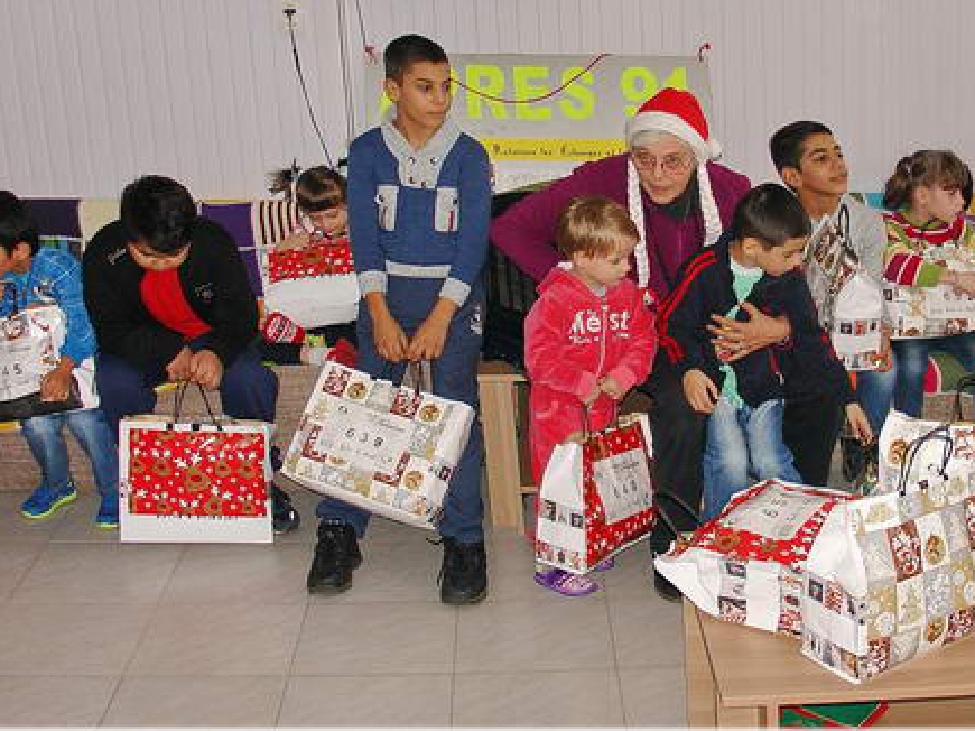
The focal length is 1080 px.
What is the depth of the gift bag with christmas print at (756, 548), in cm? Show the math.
Endpoints: (779, 480), (719, 620)
True size ≈ 25.2 cm
Apparent size = √((779 - 719)² + (620 - 480)²) = 152 px
Depth = focal length × true size / apparent size = 1080 × 25.2 / 152 = 179.1 cm
